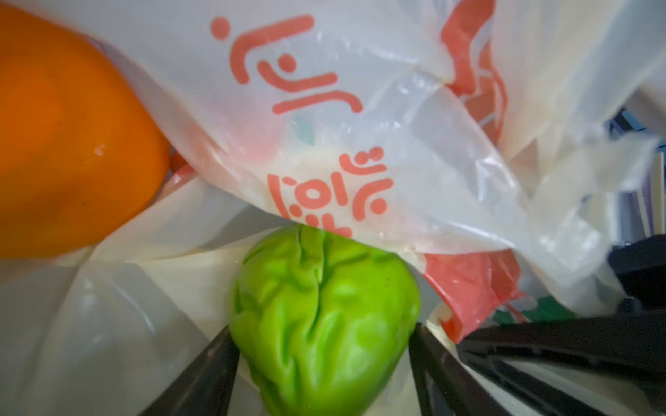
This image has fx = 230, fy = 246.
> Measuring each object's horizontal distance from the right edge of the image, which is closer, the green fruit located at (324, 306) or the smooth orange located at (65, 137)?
the green fruit
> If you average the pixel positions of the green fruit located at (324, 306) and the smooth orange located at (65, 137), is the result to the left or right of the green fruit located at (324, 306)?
left
